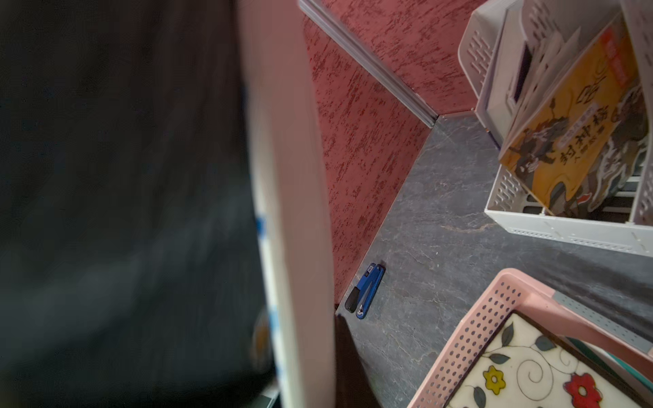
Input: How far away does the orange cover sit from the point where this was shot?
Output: 29.0 cm
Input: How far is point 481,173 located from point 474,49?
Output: 27.9 cm
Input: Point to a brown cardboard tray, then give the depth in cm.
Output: not found
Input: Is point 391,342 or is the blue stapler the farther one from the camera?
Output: the blue stapler
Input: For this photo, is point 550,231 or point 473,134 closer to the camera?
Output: point 550,231
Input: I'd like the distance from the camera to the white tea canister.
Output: not found
